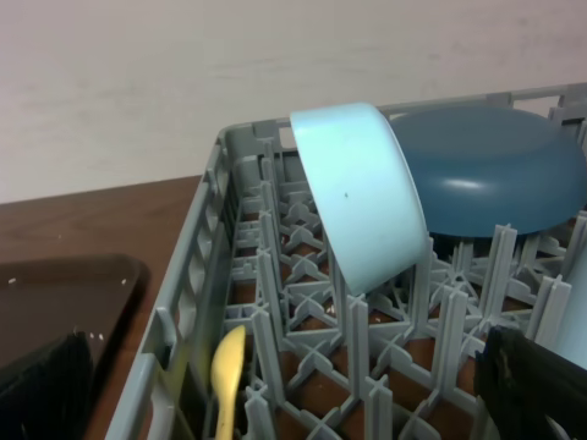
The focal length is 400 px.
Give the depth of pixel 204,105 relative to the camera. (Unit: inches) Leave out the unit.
22.1
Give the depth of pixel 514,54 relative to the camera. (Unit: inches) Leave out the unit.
22.7
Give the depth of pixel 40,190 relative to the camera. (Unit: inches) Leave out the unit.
23.4
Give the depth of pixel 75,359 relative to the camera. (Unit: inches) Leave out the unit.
3.4
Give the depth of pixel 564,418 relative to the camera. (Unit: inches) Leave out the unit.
2.8
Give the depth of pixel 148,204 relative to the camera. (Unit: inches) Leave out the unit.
21.7
